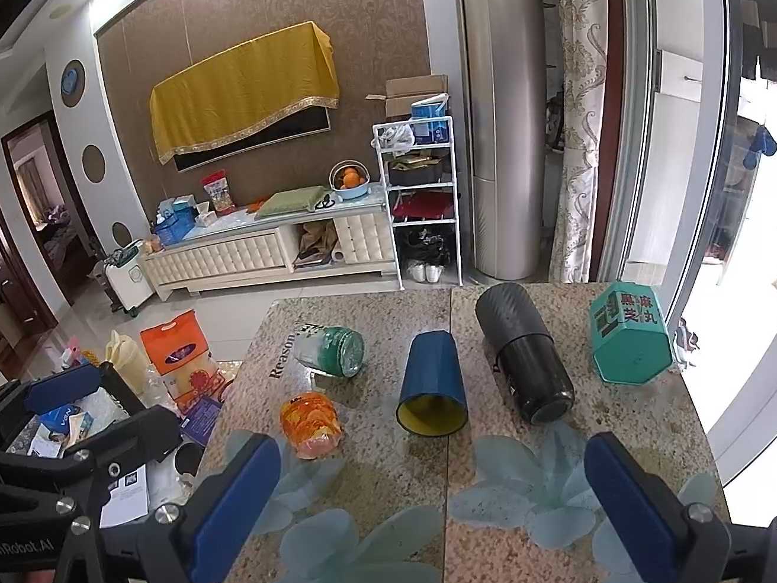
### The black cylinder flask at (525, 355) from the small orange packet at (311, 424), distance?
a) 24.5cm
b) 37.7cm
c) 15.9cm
a

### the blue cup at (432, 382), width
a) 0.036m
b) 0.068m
b

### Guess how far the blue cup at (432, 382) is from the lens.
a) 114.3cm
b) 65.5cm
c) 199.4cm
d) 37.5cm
d

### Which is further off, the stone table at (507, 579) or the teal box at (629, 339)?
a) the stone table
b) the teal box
b

